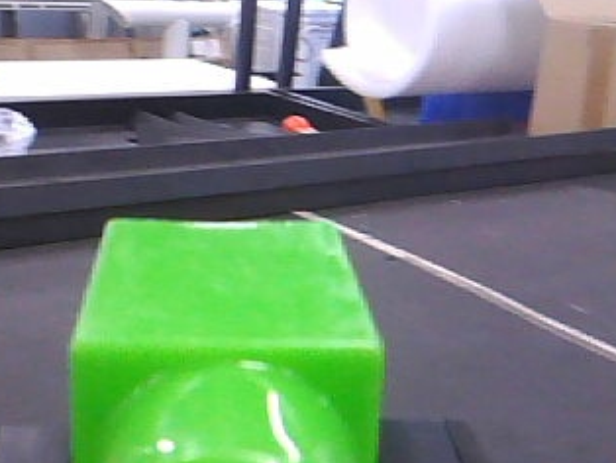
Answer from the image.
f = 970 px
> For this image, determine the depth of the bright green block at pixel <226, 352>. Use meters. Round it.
0.1 metres
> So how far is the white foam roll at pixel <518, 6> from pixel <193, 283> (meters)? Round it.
1.8 metres
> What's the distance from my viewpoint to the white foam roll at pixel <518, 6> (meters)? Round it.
1.9 metres
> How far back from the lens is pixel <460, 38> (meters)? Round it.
1.8 metres
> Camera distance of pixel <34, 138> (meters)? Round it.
1.8 metres
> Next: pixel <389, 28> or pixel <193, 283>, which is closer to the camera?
pixel <193, 283>
